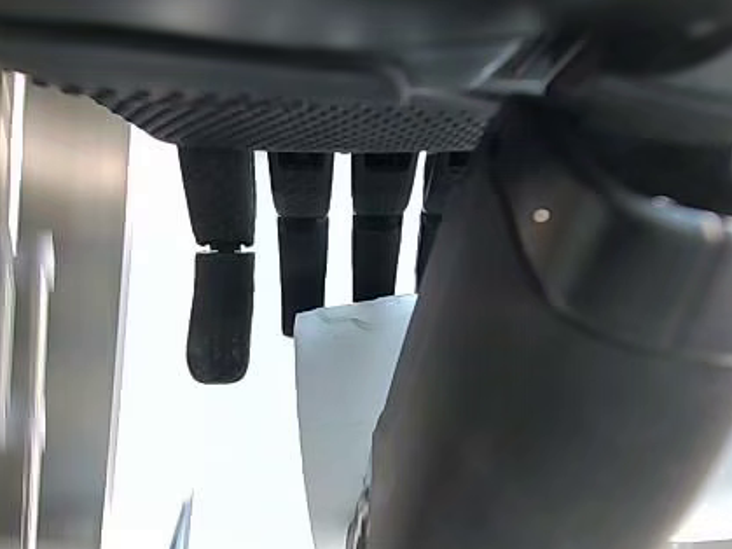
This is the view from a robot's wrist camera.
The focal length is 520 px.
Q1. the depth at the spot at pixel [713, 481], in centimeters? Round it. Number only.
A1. 13

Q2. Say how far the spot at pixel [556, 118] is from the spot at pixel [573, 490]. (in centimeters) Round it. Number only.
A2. 4

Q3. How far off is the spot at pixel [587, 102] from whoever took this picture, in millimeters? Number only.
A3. 52

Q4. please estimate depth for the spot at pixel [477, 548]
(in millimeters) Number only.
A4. 69

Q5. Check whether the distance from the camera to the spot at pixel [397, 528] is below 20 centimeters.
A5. Yes.

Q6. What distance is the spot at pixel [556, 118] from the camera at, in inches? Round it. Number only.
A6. 2

